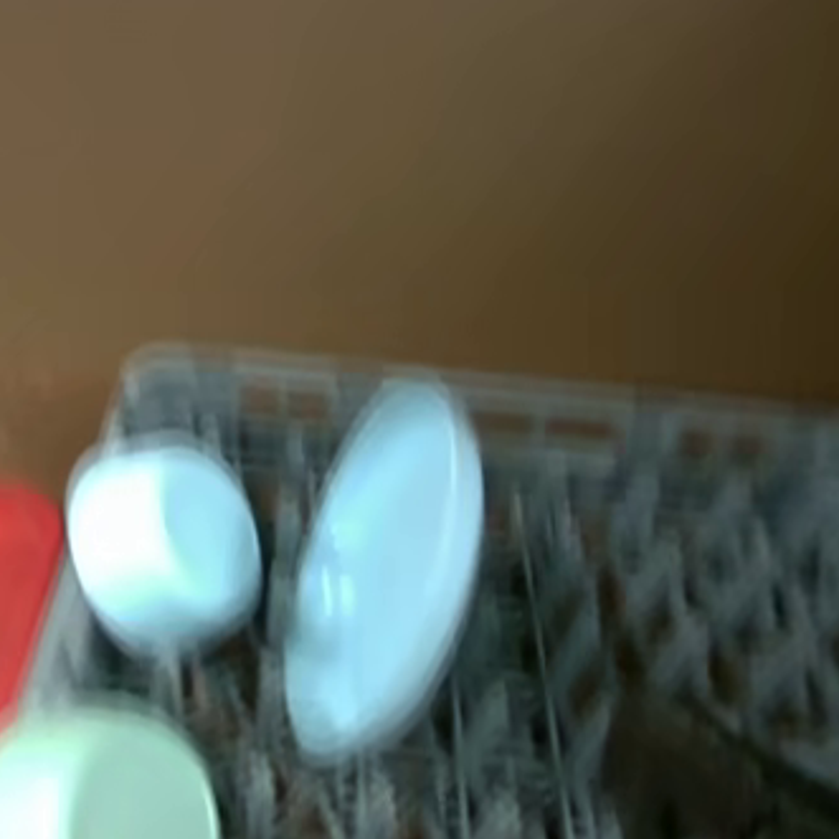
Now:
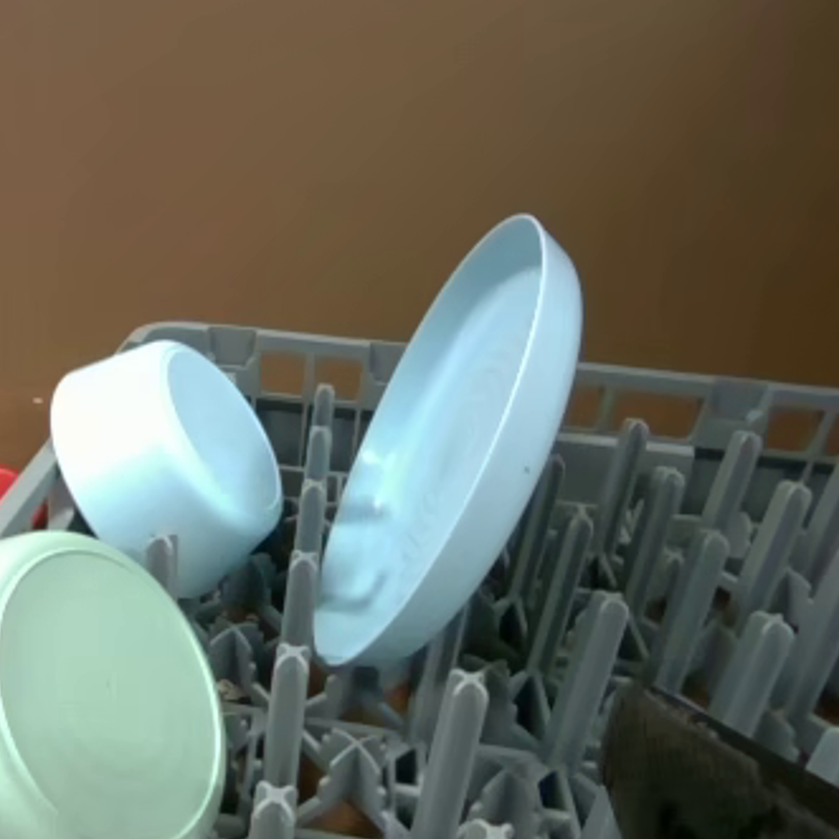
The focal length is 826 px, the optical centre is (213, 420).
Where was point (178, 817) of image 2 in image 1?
out of view
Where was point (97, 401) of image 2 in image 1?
[107, 524]
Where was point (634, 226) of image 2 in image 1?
[587, 215]
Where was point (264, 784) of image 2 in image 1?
[250, 810]
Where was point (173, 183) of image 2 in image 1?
[148, 189]
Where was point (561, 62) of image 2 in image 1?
[524, 70]
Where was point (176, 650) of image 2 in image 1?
[183, 775]
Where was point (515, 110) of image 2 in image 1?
[477, 115]
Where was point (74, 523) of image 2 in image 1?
[98, 619]
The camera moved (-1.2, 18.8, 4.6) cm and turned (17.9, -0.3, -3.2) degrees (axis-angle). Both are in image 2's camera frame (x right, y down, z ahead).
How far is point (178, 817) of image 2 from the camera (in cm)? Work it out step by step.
Match in image 1: out of view, so can't triangulate
Estimated depth: about 21.0 cm
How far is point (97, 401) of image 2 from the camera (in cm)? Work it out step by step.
Match in image 1: (107, 524)
Lens distortion: small
Without the rotation = (107, 524) rotated by (-17.9, 0.3, 3.2) degrees = (88, 799)
Parallax in y = 799 - 401 = 398 px
Pixels from centre = 799 - 420 = 379 px
Depth = (focal length * move down - pixels from centre * move ahead) / parallax = (826 * 18.8 - 379 * 4.6) / 398 = (15528.8 - 1743.4) / 398 = 13785.4 / 398 = 34.6 cm
